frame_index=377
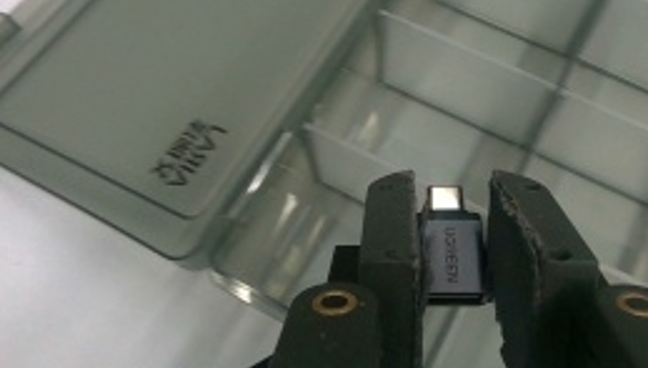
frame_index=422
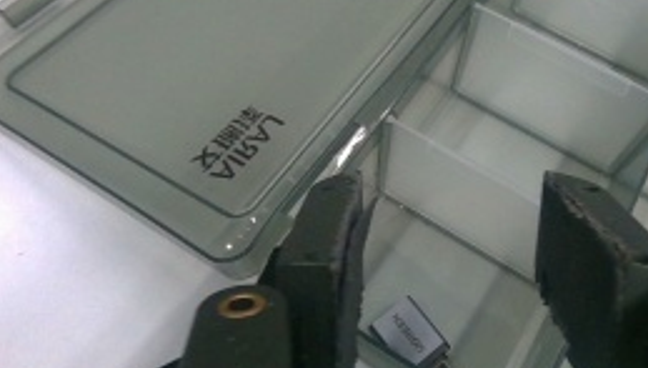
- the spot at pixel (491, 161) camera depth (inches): 6.8
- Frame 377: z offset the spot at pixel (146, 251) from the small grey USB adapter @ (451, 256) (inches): 4.0
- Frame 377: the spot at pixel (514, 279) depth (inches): 3.0
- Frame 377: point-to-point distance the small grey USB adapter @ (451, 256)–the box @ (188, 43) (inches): 6.6
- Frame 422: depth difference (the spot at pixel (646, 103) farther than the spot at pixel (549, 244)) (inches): 1.7
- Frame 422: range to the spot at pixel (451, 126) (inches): 7.1
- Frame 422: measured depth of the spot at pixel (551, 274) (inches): 3.7
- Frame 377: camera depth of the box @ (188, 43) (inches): 8.9
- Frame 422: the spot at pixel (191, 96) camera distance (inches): 7.4
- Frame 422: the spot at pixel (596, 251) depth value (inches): 2.9
